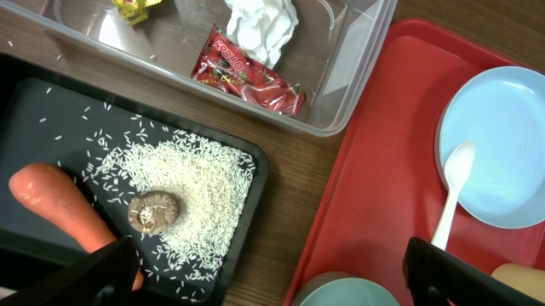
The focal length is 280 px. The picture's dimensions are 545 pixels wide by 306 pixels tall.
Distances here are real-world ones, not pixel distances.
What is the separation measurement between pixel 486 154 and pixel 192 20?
0.371 m

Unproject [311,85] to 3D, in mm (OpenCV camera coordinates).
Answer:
(42, -76, 306)

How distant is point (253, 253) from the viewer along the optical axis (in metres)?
0.295

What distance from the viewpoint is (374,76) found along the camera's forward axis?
0.314 meters

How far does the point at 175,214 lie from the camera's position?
0.862 feet

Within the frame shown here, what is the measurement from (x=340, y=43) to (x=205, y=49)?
0.146m

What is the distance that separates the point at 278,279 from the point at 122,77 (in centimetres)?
26.8

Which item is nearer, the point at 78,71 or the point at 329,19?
the point at 78,71

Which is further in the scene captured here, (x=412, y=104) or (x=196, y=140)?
(x=412, y=104)

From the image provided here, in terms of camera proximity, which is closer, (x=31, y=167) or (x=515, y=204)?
(x=31, y=167)

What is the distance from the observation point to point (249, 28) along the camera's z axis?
26.5cm

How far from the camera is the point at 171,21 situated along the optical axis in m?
0.288

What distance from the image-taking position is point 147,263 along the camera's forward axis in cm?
27.7

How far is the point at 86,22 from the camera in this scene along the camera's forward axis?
278 mm

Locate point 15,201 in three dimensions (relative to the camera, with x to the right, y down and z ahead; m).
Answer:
(-0.248, 0.046, 0.264)

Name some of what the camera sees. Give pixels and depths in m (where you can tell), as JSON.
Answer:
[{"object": "red wrapper", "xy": [251, 70], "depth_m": 0.265}, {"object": "clear tub", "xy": [358, 51]}, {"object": "black tray", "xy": [34, 110], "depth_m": 0.268}, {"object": "yellow wrapper", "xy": [132, 7]}]

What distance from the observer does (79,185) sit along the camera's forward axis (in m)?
0.271

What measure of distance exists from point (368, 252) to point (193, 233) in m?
0.192
